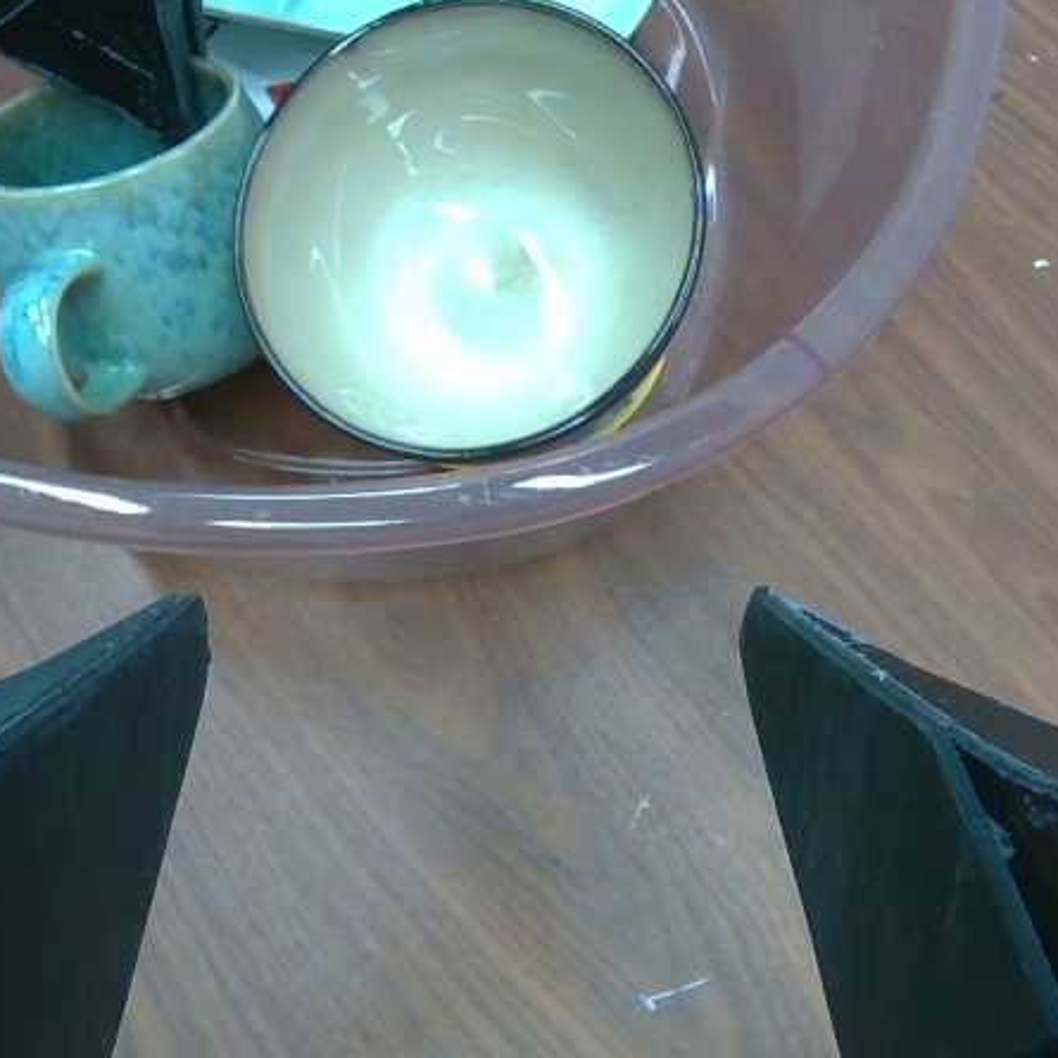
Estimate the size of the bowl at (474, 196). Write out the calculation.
Actual size ≈ 12.7 cm
Opposite edges: (303, 398), (641, 60)
Size in pixels = √((641 - 303)² + (398 - 60)²) = 478 px
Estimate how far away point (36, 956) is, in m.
0.093
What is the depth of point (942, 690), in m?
0.100
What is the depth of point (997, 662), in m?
0.342
